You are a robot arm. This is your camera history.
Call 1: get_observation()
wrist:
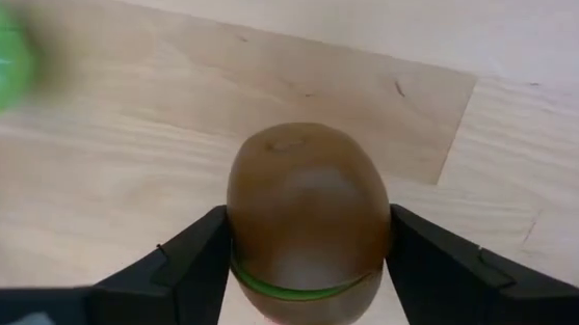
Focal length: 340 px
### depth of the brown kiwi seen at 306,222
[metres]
0.081 m

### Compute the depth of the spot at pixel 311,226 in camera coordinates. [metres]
0.081 m

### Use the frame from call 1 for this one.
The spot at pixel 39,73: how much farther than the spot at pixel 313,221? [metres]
0.065 m

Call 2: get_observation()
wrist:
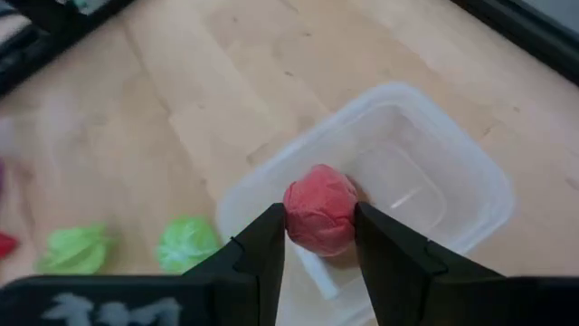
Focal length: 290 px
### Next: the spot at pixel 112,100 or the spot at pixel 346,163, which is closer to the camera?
the spot at pixel 346,163

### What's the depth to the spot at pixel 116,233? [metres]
0.289 m

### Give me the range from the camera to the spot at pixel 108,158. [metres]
0.323 m

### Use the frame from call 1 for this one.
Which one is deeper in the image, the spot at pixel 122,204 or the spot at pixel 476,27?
the spot at pixel 122,204

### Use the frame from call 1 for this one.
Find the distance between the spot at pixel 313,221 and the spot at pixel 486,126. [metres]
0.098 m

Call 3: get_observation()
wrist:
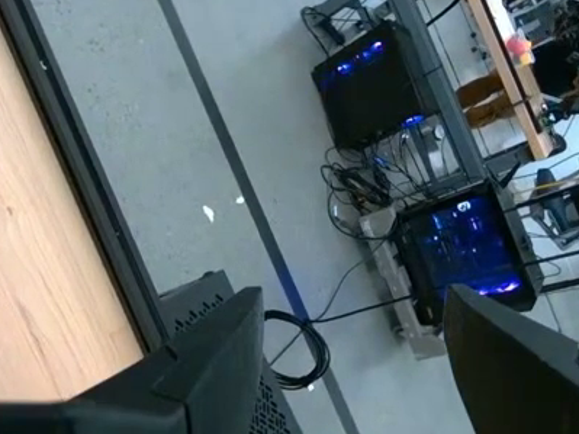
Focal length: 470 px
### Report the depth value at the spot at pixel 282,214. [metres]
1.856 m

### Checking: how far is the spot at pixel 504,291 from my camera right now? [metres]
1.933 m

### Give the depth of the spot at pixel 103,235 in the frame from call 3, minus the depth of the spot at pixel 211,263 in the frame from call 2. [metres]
0.280 m

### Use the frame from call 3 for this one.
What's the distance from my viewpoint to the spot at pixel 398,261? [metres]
2.146 m

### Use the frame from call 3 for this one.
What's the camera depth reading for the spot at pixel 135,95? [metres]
1.509 m

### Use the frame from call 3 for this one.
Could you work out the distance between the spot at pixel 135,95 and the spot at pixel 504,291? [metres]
1.611 m

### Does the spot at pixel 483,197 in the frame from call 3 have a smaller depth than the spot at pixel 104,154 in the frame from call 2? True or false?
false

